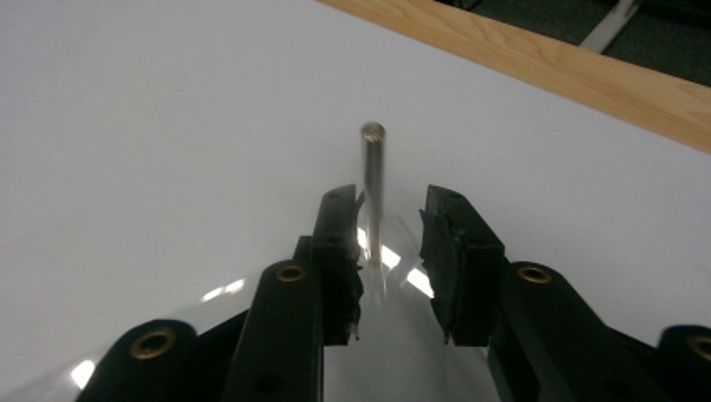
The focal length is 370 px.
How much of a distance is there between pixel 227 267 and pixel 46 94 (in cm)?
18.3

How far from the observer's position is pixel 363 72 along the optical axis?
0.700 feet

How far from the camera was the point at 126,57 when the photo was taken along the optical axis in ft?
0.789

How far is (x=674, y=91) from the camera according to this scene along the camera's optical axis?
209mm

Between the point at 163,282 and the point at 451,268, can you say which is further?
the point at 163,282

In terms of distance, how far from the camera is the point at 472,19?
266mm

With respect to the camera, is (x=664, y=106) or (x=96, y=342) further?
(x=664, y=106)

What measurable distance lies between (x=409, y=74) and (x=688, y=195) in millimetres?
142

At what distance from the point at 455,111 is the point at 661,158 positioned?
3.74 inches

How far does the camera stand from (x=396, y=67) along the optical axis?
214mm

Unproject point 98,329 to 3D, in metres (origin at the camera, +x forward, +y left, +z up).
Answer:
(0.138, 0.098, -0.049)

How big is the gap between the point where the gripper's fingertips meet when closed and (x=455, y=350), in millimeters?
54

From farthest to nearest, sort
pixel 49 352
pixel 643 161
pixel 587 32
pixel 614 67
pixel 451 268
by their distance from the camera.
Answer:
pixel 587 32
pixel 614 67
pixel 643 161
pixel 49 352
pixel 451 268

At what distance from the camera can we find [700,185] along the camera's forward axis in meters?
0.156

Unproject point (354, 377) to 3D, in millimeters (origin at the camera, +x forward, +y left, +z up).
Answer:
(123, 0, -60)

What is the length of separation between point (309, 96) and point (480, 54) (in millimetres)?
118

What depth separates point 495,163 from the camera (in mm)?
170

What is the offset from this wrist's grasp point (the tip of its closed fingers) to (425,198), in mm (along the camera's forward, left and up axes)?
(48, -22, 7)

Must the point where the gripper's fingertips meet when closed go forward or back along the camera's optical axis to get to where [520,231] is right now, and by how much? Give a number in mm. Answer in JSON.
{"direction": "forward", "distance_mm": 37}

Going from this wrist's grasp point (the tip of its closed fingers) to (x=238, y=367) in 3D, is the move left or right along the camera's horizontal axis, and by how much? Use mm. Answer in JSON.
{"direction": "left", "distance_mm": 26}

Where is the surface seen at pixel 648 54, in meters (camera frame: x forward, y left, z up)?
(1.185, -0.960, 0.480)

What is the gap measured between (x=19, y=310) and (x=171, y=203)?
0.227 ft

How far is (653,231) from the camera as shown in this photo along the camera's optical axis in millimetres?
145

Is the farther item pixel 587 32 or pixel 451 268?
pixel 587 32

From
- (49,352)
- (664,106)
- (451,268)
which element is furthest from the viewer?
(664,106)

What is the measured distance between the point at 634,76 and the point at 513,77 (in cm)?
8.2

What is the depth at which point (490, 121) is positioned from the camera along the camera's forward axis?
185 mm
